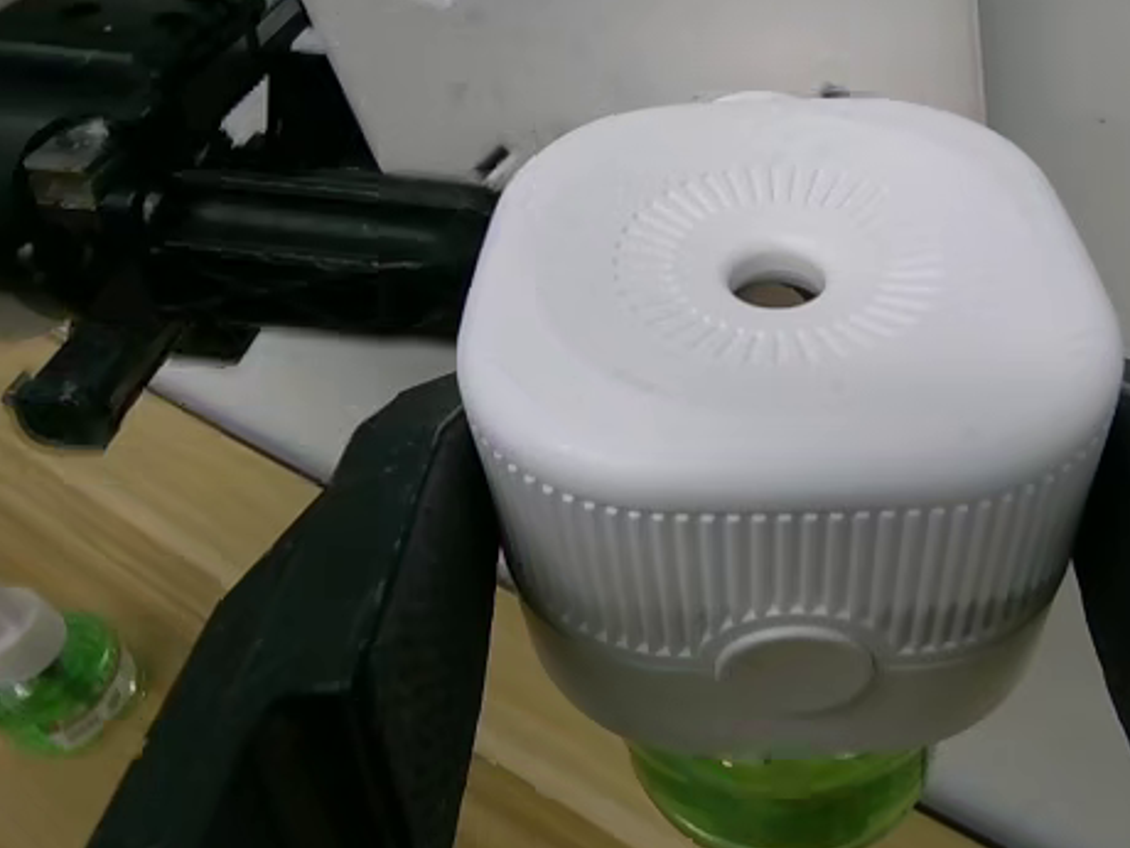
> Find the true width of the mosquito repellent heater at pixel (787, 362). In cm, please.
5.1
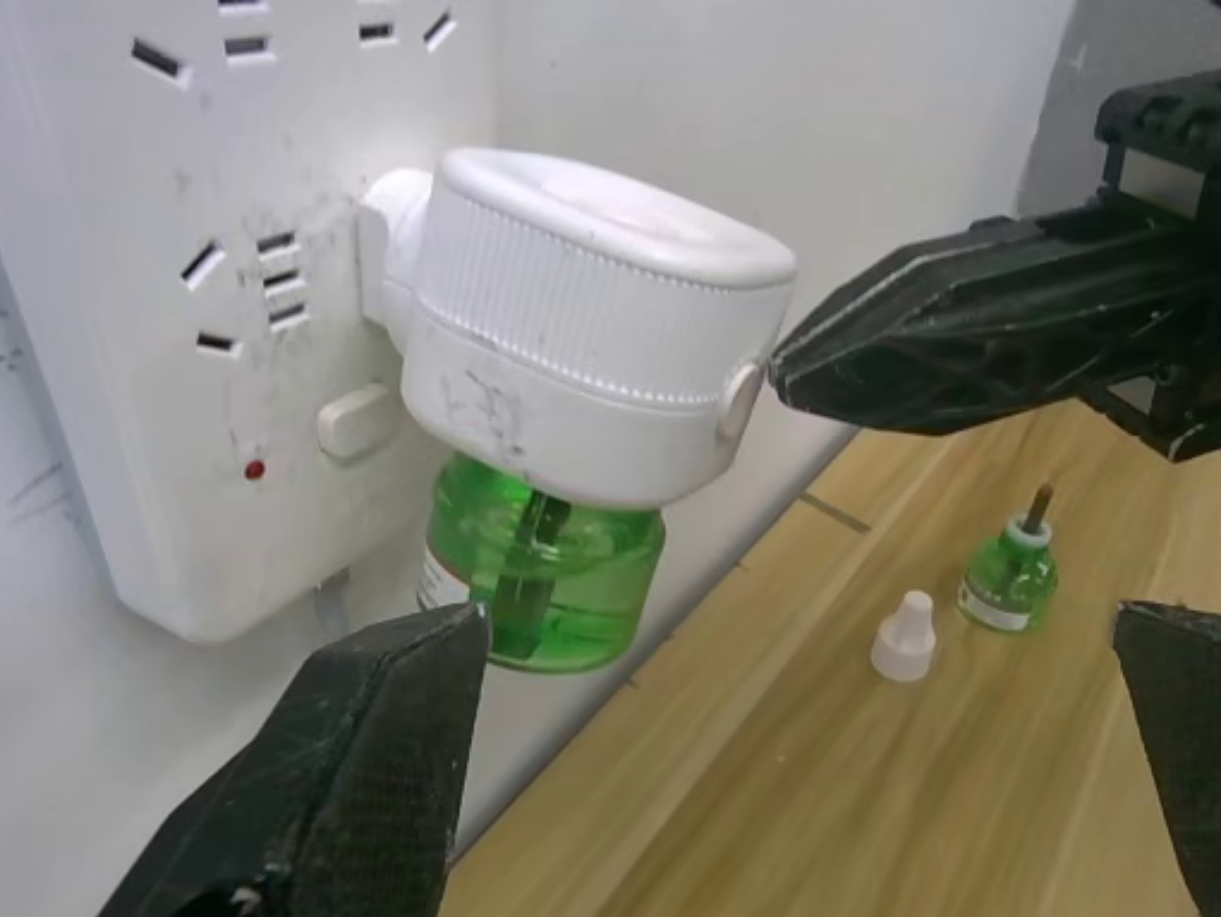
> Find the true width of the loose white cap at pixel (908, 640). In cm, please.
2.7
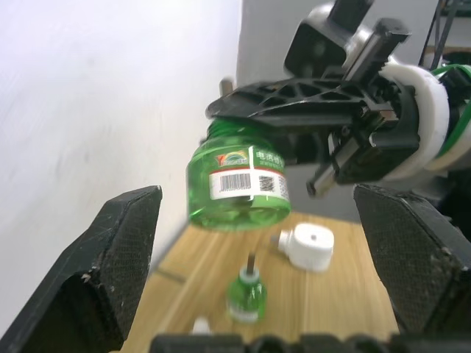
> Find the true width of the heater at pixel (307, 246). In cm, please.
6.3
